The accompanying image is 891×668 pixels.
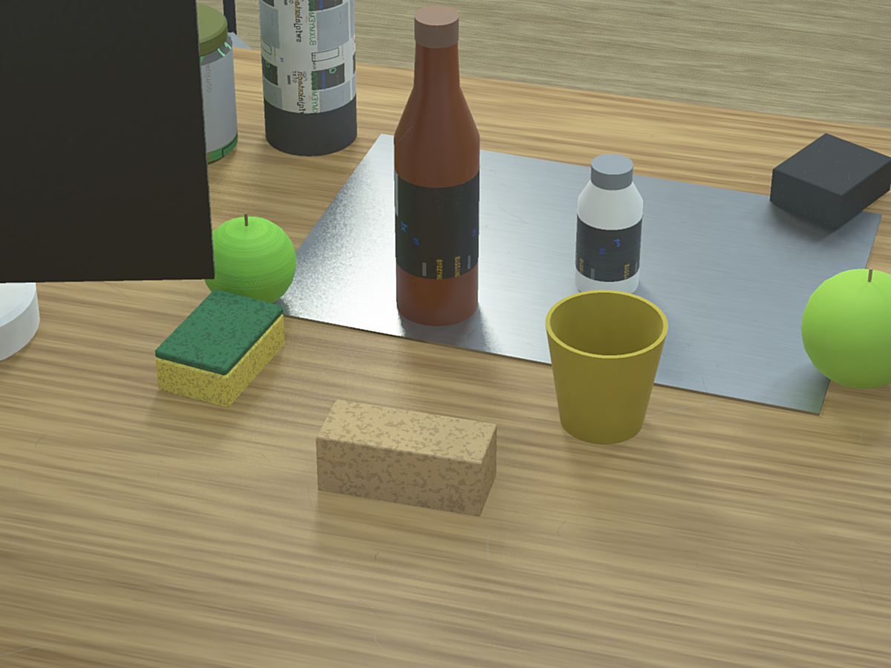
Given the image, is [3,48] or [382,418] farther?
[382,418]

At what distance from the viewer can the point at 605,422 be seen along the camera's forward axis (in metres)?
1.454

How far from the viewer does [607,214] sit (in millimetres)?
1571

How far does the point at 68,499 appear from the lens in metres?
1.419

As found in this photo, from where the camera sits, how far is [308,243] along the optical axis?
1.673 m

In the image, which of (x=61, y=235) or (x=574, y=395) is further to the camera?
(x=574, y=395)

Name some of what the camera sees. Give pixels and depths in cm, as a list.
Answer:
- sponge (220, 348): 150.2 cm
- bottle (436, 182): 151.4 cm

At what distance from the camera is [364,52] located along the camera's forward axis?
3731mm

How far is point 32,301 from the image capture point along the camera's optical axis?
1.557 meters

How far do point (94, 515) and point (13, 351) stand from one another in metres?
0.193

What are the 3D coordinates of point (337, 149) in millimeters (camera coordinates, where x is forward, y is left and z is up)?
(1795, 88, 150)

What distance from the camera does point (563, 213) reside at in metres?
1.711

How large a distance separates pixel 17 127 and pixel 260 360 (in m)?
0.289

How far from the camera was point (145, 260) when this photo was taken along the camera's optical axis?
136.8 centimetres

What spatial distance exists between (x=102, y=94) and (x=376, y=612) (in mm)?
350

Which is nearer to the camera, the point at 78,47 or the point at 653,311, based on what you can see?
the point at 78,47

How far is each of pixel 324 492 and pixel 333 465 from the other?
0.95 inches

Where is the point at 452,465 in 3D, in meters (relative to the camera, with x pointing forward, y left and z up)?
(1.386, -0.004, -0.083)
